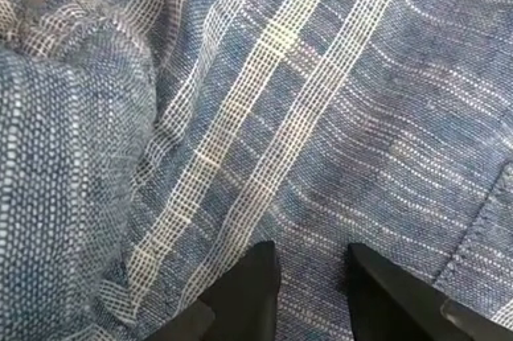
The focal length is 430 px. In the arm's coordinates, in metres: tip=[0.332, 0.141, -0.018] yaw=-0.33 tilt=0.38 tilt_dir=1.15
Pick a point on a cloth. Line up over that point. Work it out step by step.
Cloth: pixel (314, 280)
Spot straight below the gripper: (307, 266)
Error right in the picture ≈ 0.002 m
Error up in the picture ≈ -0.003 m
Picture right, in the arm's axes = (cos(yaw), sin(yaw)) = (cos(-0.33), sin(-0.33)) = (0.946, -0.324)
Picture up, in the arm's axes = (-sin(yaw), cos(yaw)) = (0.324, 0.946)
Move = error right · picture right + error up · picture up = 0.002 · (0.946, -0.324) + (-0.003) · (0.324, 0.946) = (0.001, -0.003) m
Goal = tip + move = (0.332, 0.141) + (0.001, -0.003) = (0.333, 0.138) m
Length of the move = √(0.001² + (-0.003)²) = 0.003 m
Lined up to begin with (within 0.02 m)? 0.003 < 0.02, so yes
